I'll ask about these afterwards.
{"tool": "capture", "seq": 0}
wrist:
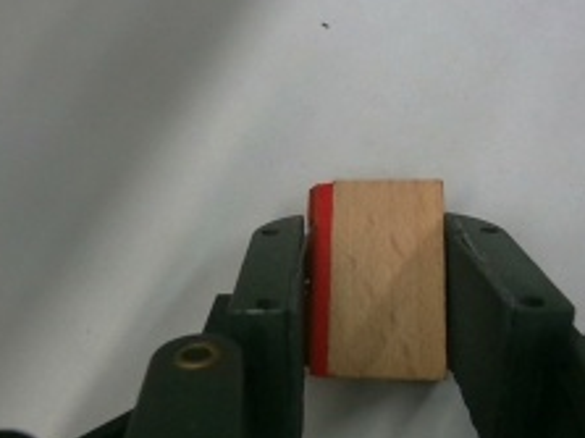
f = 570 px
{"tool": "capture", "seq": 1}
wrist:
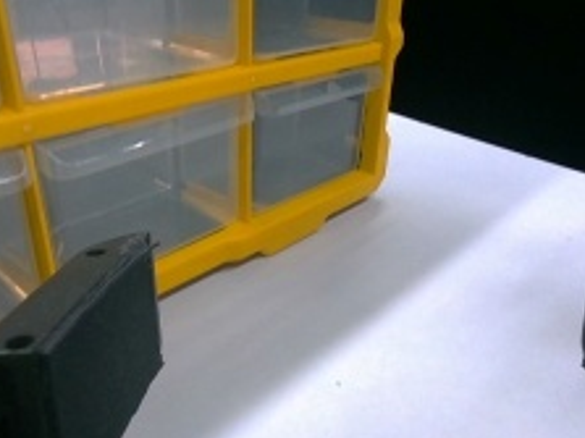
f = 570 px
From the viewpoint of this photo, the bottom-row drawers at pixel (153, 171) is 29.3 cm away.
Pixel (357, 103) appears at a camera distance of 39.8 cm.
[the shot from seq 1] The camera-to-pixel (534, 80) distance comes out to 106.0 cm.
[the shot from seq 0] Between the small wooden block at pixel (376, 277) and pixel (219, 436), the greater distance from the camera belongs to the small wooden block at pixel (376, 277).
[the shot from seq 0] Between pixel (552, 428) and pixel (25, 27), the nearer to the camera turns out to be pixel (552, 428).
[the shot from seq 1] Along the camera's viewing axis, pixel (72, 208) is 26.6 cm out.
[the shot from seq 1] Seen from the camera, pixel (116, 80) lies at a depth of 25.8 cm.
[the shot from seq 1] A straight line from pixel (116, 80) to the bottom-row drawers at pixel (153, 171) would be 5.2 cm long.
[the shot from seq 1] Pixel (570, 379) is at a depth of 27.8 cm.
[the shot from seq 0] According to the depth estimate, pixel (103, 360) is 11.6 cm from the camera.
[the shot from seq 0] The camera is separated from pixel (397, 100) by 12.4 cm.
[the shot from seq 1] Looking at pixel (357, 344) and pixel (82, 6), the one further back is pixel (357, 344).
